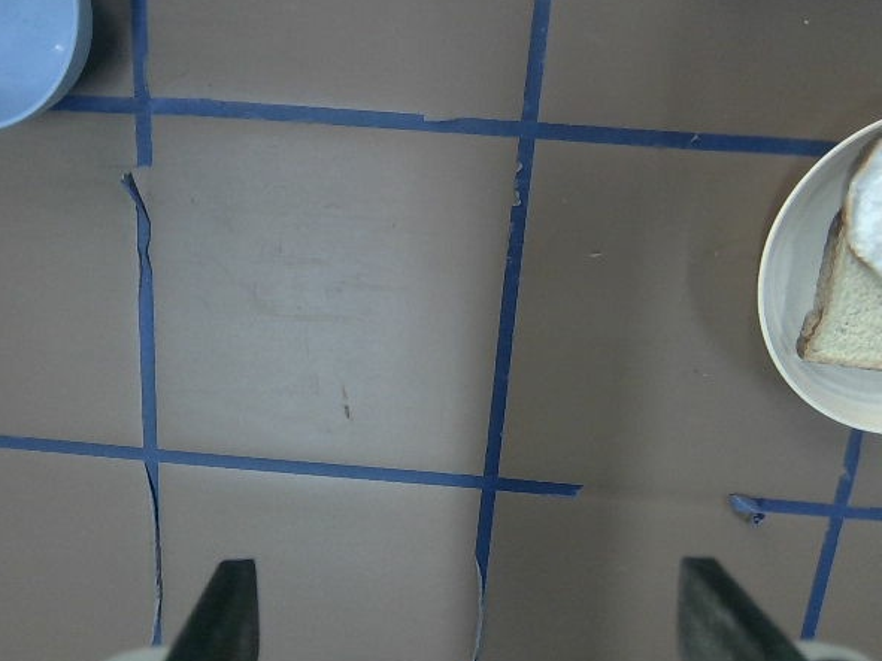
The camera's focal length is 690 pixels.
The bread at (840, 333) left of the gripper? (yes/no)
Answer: no
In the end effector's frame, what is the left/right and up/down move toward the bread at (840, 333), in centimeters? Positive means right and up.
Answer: (25.1, 2.4)
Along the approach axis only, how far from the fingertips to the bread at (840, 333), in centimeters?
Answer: 27.0
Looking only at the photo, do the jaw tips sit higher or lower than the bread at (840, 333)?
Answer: lower
